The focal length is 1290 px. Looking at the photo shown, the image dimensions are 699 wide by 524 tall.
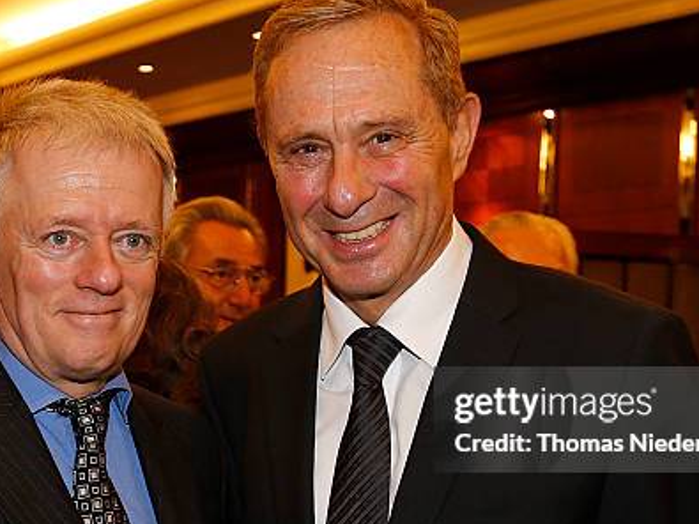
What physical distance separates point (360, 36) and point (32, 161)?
0.44m

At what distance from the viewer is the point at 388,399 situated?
167 cm

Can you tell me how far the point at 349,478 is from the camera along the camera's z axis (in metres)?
1.61

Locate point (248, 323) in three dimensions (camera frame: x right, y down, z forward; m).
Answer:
(-0.16, 0.10, 2.00)

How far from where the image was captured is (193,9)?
6.54 metres

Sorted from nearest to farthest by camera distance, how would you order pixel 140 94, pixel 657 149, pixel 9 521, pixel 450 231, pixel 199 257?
pixel 9 521
pixel 450 231
pixel 199 257
pixel 657 149
pixel 140 94

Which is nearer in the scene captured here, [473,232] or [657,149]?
[473,232]

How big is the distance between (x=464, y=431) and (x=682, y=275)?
10.9 ft

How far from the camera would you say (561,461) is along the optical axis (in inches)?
64.1

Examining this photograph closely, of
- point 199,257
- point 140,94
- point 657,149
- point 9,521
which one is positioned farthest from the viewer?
point 140,94

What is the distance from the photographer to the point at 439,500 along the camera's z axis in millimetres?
1563

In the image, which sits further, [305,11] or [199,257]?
[199,257]

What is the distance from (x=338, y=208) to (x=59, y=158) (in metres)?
0.35

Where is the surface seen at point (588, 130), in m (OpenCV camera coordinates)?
(1.06, -0.58, 5.74)

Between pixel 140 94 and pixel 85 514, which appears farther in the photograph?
pixel 140 94

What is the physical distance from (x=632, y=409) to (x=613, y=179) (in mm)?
4006

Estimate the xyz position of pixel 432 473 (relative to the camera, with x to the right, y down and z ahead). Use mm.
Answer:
(102, 260, 1579)

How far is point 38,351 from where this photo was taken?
1556 millimetres

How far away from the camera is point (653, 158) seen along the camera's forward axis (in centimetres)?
536

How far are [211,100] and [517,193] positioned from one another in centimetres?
276

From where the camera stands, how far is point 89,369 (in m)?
1.57

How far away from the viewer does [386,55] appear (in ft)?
5.46

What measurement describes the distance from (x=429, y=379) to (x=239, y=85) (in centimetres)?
639
